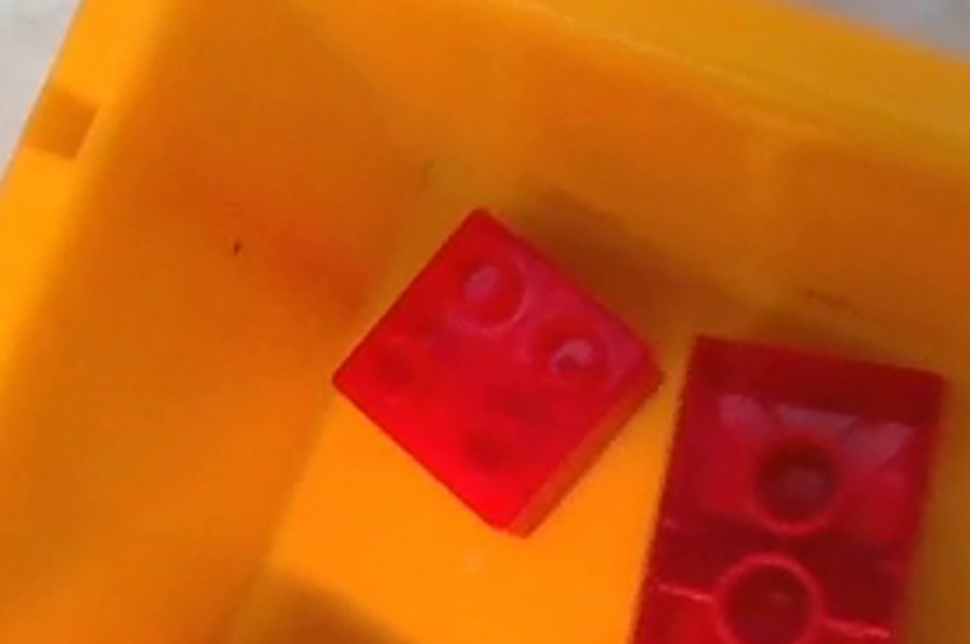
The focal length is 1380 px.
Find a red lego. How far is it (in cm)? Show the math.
Position in the image: (499, 369)
Opposite edges: (403, 290), (593, 455)
Size in pixels = √((593 − 403)² + (455 − 290)²) = 252 px
Actual size ≈ 3.4 cm
Depth = focal length × actual size ÷ size in pixels = 1380 × 3.4 ÷ 252 = 18.6 cm
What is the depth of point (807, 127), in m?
0.123
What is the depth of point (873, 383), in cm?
16.9
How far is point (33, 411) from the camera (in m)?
0.142
